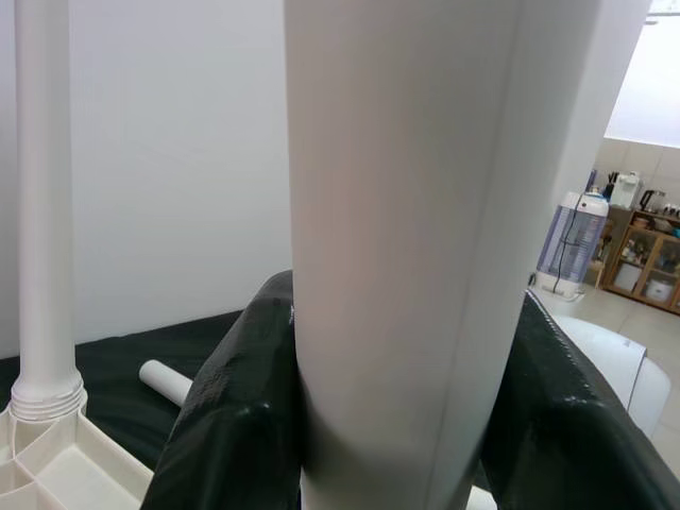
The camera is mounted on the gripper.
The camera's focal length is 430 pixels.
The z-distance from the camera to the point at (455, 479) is 6.3 centimetres.
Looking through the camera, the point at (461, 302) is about 5.3 centimetres away.
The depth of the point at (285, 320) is 6.7 centimetres.
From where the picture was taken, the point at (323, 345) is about 5.8 centimetres away.
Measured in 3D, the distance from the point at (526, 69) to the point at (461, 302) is 3.0 centimetres.
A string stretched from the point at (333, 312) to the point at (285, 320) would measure 1.4 centimetres.
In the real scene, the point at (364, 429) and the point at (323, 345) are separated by 1.4 centimetres, point to point.
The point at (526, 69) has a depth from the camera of 5.3 centimetres.
